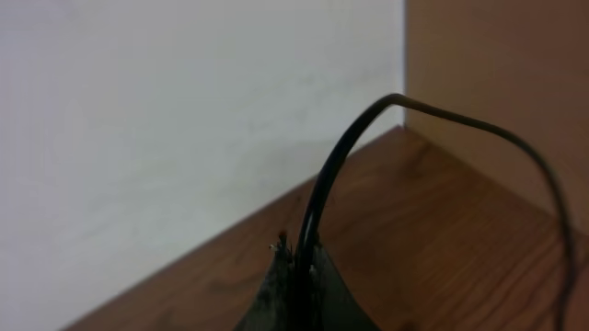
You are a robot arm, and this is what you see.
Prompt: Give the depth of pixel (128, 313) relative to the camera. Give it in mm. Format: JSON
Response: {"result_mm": 387}

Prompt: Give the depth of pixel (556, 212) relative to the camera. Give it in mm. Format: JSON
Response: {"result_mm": 355}

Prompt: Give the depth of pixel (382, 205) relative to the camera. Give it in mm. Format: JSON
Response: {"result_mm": 422}

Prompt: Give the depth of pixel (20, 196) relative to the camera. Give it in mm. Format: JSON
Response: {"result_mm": 294}

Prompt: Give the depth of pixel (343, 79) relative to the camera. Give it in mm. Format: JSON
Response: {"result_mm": 421}

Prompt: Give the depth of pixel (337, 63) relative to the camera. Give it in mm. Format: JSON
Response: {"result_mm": 401}

